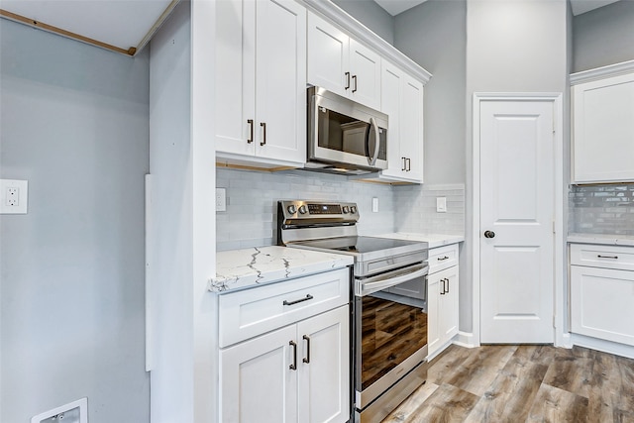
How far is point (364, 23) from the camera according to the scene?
2.91m

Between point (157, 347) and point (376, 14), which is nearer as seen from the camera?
point (157, 347)

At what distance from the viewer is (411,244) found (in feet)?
6.59

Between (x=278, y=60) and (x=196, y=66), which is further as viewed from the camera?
(x=278, y=60)

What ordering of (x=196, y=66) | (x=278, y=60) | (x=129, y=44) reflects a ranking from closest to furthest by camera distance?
1. (x=196, y=66)
2. (x=129, y=44)
3. (x=278, y=60)

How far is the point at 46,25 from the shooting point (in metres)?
1.19

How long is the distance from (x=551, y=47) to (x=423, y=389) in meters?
2.88

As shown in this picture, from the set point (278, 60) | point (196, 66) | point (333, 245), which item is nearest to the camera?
point (196, 66)

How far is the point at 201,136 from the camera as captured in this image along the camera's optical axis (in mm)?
1131

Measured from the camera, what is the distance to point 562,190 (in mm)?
2699

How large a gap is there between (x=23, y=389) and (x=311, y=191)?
1.69 metres

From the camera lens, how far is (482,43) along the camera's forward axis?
9.16ft

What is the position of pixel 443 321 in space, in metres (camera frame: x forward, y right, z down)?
(2.51, 0.97, 0.85)

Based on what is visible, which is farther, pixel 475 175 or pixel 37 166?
pixel 475 175

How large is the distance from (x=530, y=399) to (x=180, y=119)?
243 cm

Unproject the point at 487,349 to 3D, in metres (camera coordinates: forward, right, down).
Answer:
(2.67, 1.40, 1.13)

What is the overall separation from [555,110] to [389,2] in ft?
5.80

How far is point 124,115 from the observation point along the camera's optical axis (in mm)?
1415

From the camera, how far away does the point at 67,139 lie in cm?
126

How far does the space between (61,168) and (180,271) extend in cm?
61

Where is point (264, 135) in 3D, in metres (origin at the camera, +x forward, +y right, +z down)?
(1.61, -0.26, -0.38)

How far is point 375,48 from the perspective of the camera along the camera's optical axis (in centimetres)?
232

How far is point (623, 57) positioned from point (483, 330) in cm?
280
